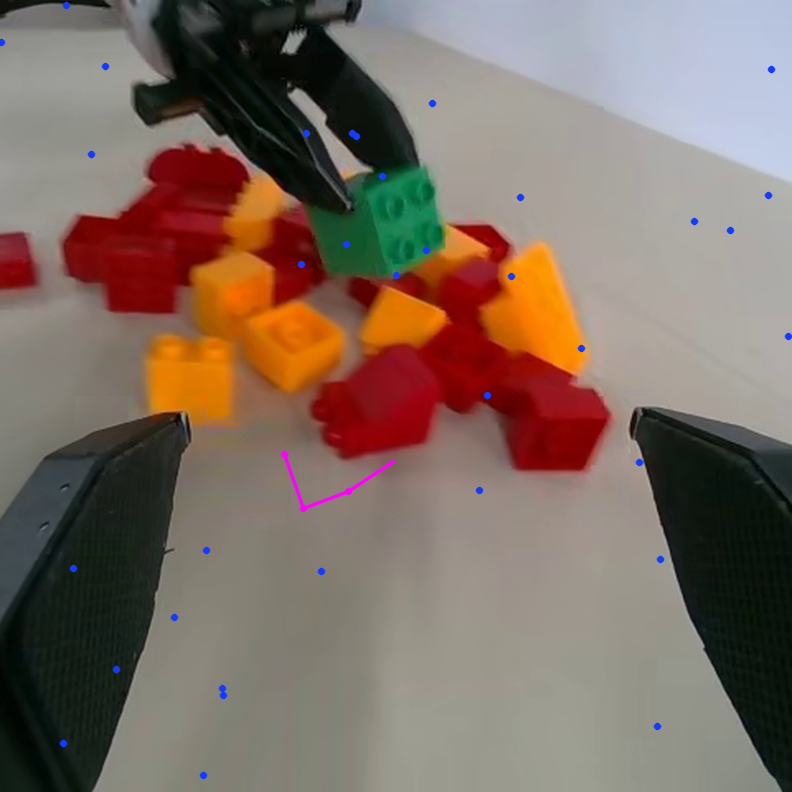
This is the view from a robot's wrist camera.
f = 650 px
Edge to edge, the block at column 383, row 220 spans five centimetres.
